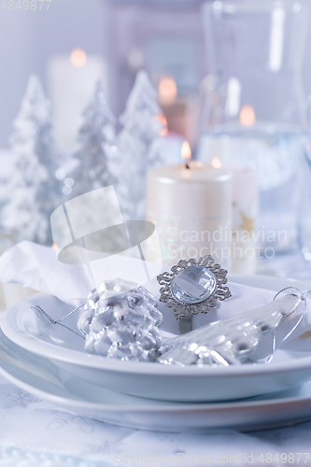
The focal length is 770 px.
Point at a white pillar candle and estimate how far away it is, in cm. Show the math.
Pixel: (243, 218)
Edges: (240, 165), (247, 273)
Span in pixels = sqrt((247 - 240)^2 + (273 - 165)^2) = 108 px
Physical span ≈ 8.9 cm
Distance from the camera = focal length * physical span / span in pixels = 770 * 8.9 / 108 = 63.5 cm
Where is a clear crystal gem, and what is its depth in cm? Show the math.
Pixel: (193, 285)
Edges: (173, 291), (215, 277)
Span in pixels = sqrt((215 - 173)^2 + (291 - 277)^2) = 44 px
Physical span ≈ 2.8 cm
Distance from the camera = focal length * physical span / span in pixels = 770 * 2.8 / 44 = 49.0 cm
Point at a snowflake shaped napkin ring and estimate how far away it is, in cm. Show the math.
Pixel: (193, 287)
Edges: (160, 298), (226, 275)
Span in pixels = sqrt((226 - 160)^2 + (298 - 275)^2) = 70 px
Physical span ≈ 4.5 cm
Distance from the camera = focal length * physical span / span in pixels = 770 * 4.5 / 70 = 49.5 cm
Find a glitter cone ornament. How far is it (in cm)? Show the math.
Pixel: (121, 321)
Edges: (92, 290), (156, 358)
Span in pixels = sqrt((156 - 92)^2 + (358 - 290)^2) = 93 px
Physical span ≈ 5.3 cm
Distance from the camera = focal length * physical span / span in pixels = 770 * 5.3 / 93 = 43.9 cm
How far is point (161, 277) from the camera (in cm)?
49.5
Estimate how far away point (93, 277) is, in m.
0.519
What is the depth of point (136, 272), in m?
0.511
